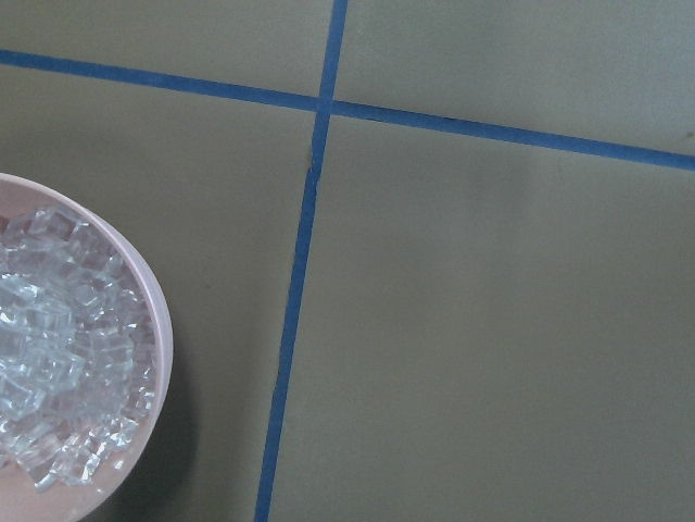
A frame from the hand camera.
1. Please report the distance between the lens and pixel [430, 90].
Roughly 35.7 centimeters.
2. What's the camera's distance to pixel [314, 481]?
Roughly 36.4 centimeters.
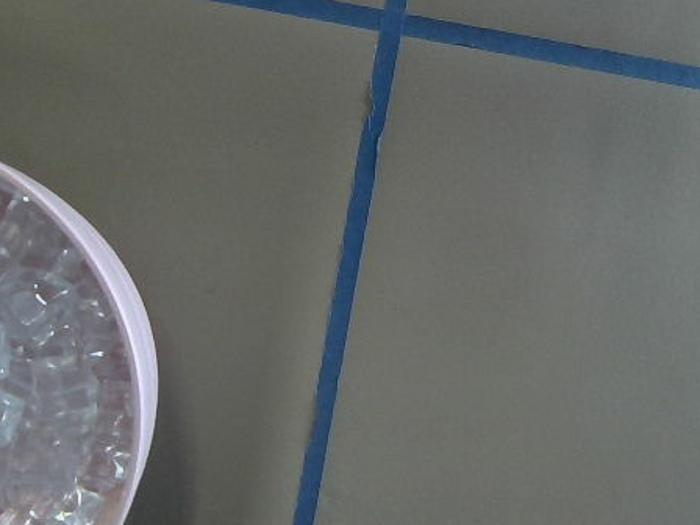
3. Please report the distance between the lens and pixel [591, 446].
Roughly 34.5 centimeters.
4. What's the camera's distance to pixel [572, 280]?
Roughly 33.9 centimeters.
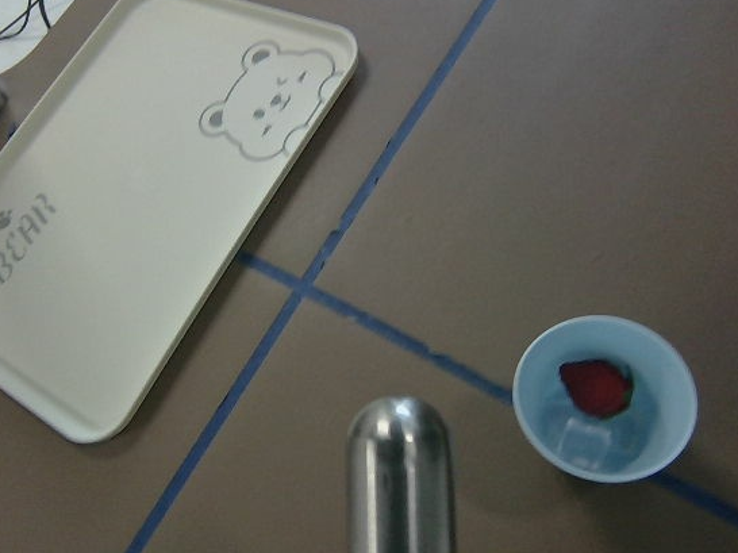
5. Please report the distance between the lens and pixel [304, 358].
Roughly 41.3 centimeters.
6. What's the camera's distance to pixel [477, 93]?
Roughly 43.7 centimeters.
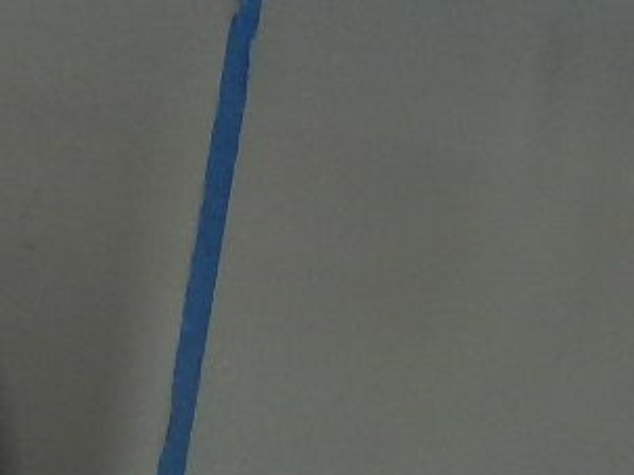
7. Please report the distance between the lens and pixel [522, 227].
Roughly 35.2 centimeters.
8. What's the camera's distance to pixel [63, 181]?
Roughly 34.6 centimeters.
